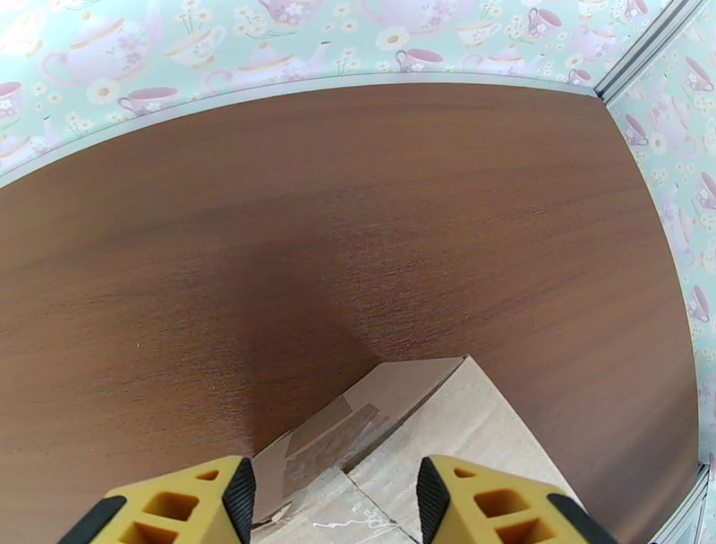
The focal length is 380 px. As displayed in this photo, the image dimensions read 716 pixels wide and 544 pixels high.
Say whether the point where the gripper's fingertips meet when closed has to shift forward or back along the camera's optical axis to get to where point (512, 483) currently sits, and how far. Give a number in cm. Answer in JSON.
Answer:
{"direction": "back", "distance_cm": 2.3}

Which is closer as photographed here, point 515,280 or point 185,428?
point 185,428

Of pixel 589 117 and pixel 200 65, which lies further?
pixel 589 117

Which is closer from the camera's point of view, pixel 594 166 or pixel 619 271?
pixel 619 271

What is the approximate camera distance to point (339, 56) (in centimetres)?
37.0

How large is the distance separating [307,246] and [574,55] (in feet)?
1.665

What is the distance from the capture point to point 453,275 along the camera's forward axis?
329 mm

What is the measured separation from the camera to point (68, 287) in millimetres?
279

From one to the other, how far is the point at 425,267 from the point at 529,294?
11.4 centimetres

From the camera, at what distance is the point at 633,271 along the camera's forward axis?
37.0 centimetres

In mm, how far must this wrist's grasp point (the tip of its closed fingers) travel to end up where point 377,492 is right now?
43

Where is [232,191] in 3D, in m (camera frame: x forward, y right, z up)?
(0.322, -0.096, 0.080)

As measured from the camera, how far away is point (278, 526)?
0.113 meters

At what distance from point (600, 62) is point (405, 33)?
377 millimetres

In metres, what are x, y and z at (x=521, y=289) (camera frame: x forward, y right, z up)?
(0.337, 0.177, -0.008)

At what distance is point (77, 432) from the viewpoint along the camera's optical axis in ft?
0.817

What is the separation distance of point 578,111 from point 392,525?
57.6 cm

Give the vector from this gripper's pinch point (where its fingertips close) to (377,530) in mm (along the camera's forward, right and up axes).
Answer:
(28, 12, -46)

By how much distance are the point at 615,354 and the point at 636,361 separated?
50mm

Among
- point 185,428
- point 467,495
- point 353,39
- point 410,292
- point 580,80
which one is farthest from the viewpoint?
point 580,80

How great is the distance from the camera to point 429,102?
1.245ft

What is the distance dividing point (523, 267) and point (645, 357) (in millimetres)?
236

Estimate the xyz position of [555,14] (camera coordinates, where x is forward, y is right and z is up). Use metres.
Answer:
(0.319, 0.278, 0.342)

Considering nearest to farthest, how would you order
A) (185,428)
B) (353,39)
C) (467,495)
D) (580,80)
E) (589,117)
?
(467,495) → (185,428) → (353,39) → (589,117) → (580,80)

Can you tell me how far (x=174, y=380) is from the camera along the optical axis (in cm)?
27.6

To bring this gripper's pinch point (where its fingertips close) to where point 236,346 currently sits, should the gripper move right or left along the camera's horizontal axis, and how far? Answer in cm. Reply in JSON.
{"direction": "left", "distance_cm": 8.4}

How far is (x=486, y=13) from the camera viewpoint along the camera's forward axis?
32.5cm
